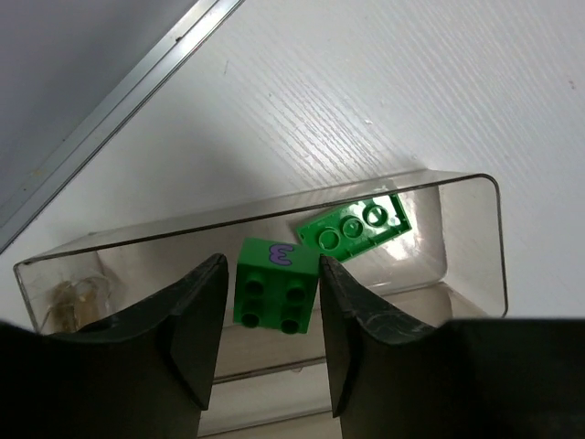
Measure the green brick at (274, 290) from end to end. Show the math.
Physical size ~ 3.6 cm
Edges: (269, 327), (282, 242)
Size in pixels = sqrt((282 - 269)**2 + (327 - 242)**2) = 86 px
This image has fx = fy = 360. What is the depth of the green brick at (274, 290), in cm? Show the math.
Depth = focal length * physical size / size in pixels = 360 * 3.6 / 86 = 15.1 cm
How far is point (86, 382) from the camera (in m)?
0.052
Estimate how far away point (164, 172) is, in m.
0.218
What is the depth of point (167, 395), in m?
0.077
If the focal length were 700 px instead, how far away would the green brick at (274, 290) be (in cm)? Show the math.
Depth = focal length * physical size / size in pixels = 700 * 3.6 / 86 = 29.3 cm
